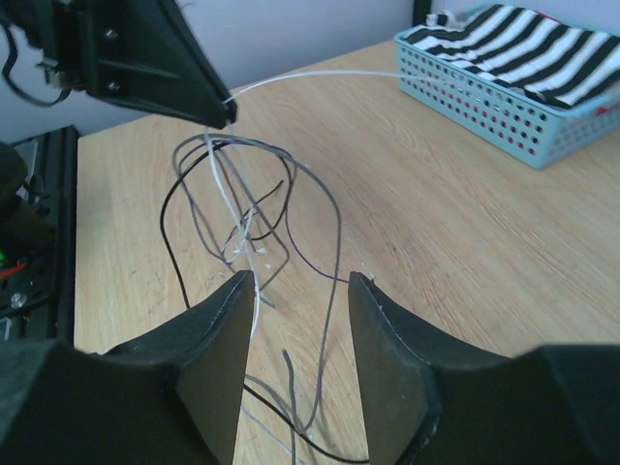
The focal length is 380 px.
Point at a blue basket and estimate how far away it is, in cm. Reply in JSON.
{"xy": [539, 135], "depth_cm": 42.4}
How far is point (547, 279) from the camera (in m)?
0.356
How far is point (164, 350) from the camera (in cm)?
7.2
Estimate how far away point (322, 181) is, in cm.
49.1
